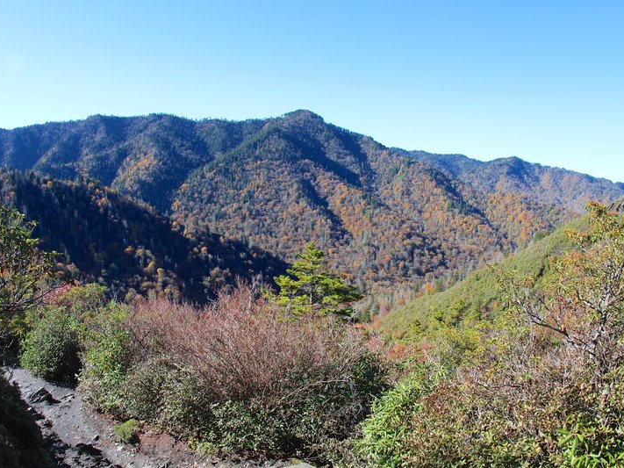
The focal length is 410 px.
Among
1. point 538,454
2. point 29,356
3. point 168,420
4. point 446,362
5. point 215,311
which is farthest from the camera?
point 29,356

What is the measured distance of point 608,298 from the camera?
5086 millimetres

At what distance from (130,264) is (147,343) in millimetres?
71448

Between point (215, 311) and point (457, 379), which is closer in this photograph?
point (457, 379)

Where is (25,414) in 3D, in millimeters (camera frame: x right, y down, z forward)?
(-6069, 3837, 8650)

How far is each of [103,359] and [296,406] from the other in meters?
7.09

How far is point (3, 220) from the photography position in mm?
6994

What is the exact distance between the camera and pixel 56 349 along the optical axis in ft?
49.8

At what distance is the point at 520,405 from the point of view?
4.75 metres

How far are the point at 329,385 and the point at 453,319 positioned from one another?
3444 centimetres

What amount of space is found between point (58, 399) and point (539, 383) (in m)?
14.2

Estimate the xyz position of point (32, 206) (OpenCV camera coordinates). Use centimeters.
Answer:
(-5368, -520, 7845)

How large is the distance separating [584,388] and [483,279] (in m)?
62.0

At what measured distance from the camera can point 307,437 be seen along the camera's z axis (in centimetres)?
821

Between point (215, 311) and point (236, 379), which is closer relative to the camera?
point (236, 379)

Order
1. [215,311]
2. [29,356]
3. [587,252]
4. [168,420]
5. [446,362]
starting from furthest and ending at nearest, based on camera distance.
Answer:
[29,356]
[215,311]
[168,420]
[446,362]
[587,252]

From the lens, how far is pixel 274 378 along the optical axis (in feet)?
27.8

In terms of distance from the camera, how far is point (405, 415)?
6.15 m

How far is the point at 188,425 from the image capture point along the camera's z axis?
9.14m

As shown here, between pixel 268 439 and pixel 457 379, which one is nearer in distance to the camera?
pixel 457 379

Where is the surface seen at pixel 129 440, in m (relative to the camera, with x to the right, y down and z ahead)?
(-4.39, 4.96, 9.82)

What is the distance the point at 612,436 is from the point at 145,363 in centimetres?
1019

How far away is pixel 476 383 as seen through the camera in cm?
518
